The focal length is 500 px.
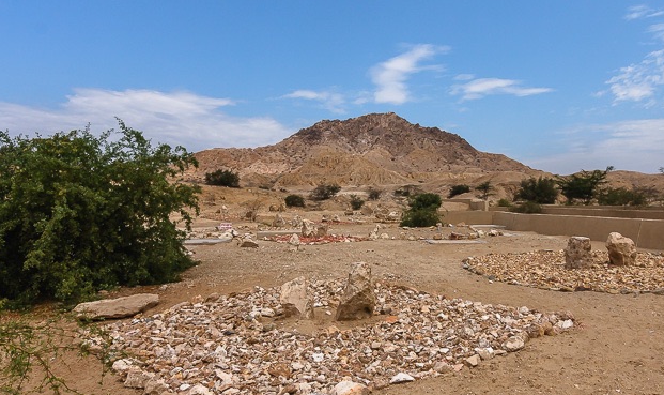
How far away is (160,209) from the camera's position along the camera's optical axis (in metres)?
9.58

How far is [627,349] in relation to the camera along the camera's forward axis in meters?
5.19

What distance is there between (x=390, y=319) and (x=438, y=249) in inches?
328

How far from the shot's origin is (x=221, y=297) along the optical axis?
776 cm

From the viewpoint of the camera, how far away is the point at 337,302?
745 centimetres

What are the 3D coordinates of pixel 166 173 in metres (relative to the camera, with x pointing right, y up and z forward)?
(-3.24, 0.47, 10.01)

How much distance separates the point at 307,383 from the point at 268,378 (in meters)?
0.42

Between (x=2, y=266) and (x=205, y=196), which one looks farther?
(x=205, y=196)

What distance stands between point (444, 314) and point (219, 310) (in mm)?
3082

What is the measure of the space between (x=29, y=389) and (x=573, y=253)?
9.66 metres

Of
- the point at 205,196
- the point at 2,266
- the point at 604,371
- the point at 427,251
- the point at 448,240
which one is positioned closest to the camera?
the point at 604,371

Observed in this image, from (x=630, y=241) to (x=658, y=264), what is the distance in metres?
0.80

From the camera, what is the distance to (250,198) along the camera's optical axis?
44281mm

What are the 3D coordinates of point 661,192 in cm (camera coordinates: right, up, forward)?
(3556, 55, 5107)

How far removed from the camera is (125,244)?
9372mm

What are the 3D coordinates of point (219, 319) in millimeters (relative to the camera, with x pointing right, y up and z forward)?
(-1444, -1580, 6596)

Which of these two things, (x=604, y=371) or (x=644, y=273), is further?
(x=644, y=273)

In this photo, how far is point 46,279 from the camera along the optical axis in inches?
326

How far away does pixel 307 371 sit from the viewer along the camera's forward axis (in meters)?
4.84

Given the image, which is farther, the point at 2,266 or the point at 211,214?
the point at 211,214

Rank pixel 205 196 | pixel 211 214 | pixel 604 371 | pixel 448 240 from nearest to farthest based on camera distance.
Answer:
pixel 604 371 → pixel 448 240 → pixel 211 214 → pixel 205 196

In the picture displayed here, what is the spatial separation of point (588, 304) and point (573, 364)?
2.95m

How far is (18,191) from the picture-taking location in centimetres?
819
